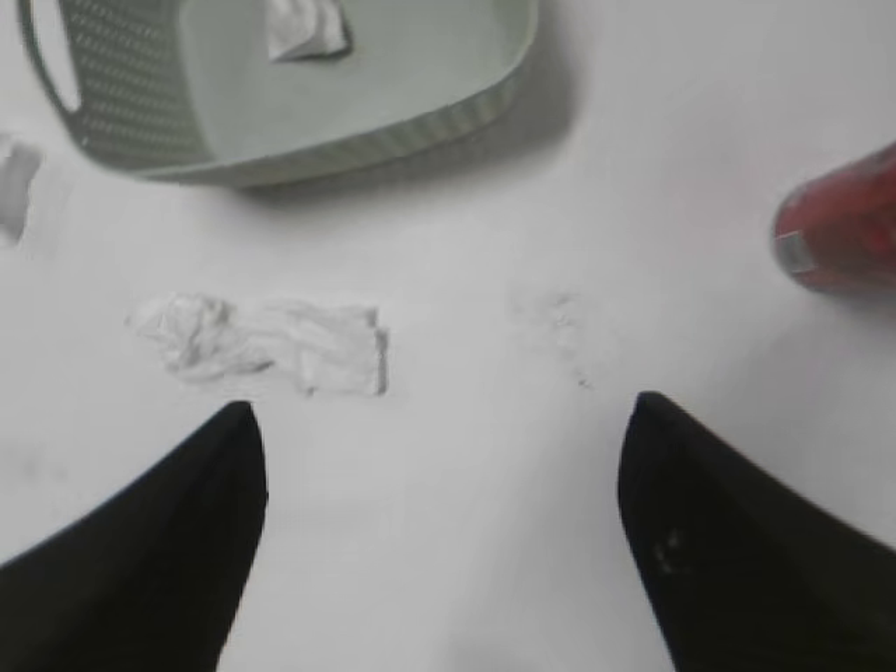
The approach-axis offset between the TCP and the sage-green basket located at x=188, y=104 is 0.28 metres.
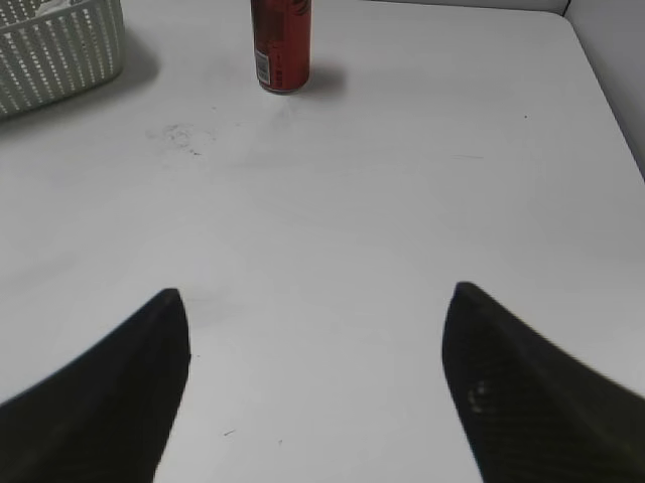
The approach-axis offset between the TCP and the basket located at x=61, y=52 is 0.38 metres.
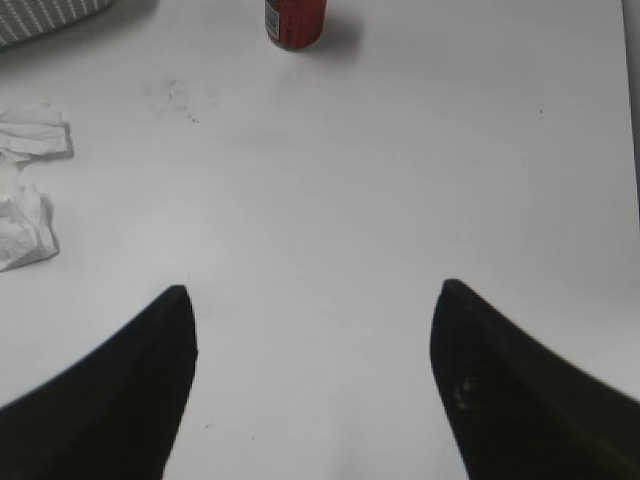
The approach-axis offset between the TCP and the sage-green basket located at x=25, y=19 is 0.35 metres.
